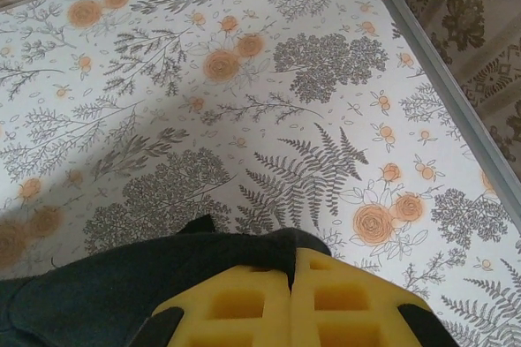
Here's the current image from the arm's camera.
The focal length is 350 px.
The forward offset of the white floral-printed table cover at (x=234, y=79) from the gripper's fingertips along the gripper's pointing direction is 12.2 in.
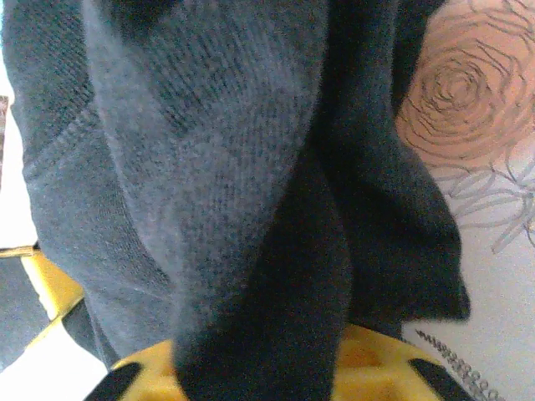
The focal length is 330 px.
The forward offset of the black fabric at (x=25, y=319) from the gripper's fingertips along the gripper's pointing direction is 2.1 in.
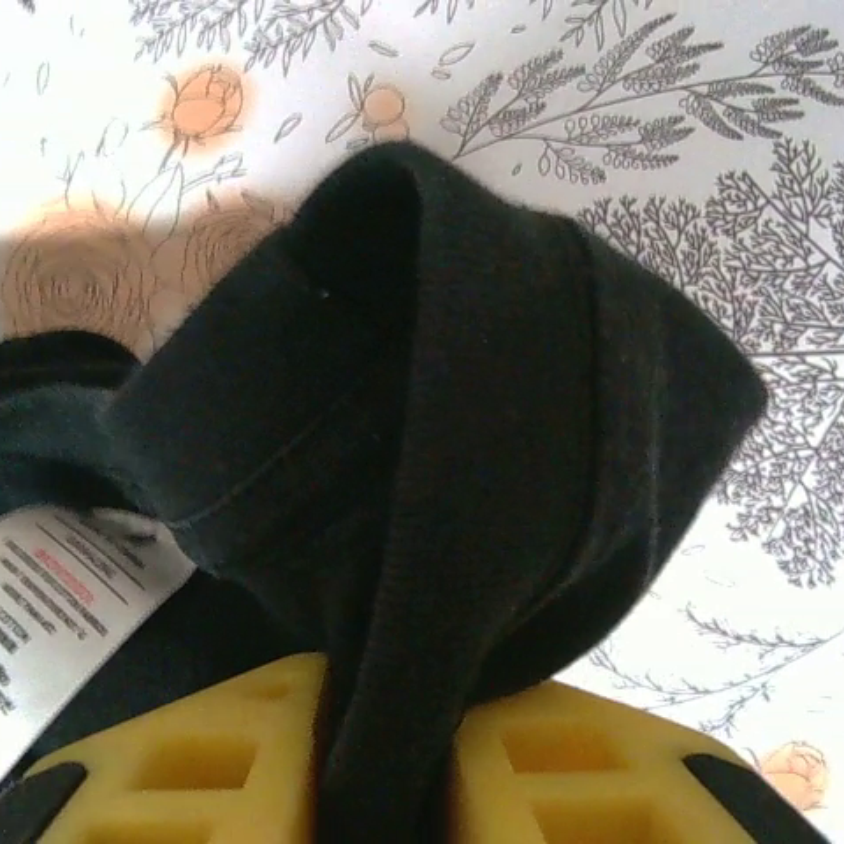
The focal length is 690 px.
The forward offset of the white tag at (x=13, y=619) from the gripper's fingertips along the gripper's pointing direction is 0.6 in.
